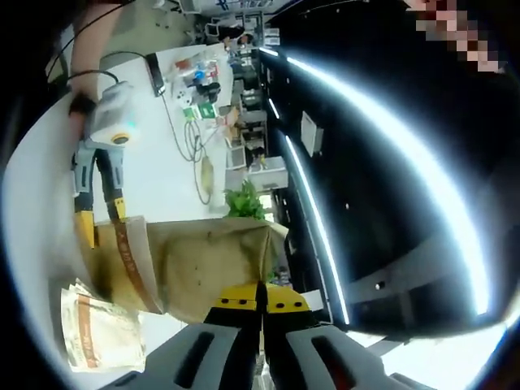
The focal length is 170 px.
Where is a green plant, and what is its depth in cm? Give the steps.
Position in the image: (244, 203)
Edges: (227, 204), (258, 199)
Apparent size = sqrt((258 - 227)^2 + (204 - 199)^2) = 31 px
Actual size ≈ 16.2 cm
Distance = focal length * actual size / apparent size = 170 * 16.2 / 31 = 88.8 cm
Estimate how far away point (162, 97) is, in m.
0.427
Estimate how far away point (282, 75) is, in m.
4.341
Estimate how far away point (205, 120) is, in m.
0.997
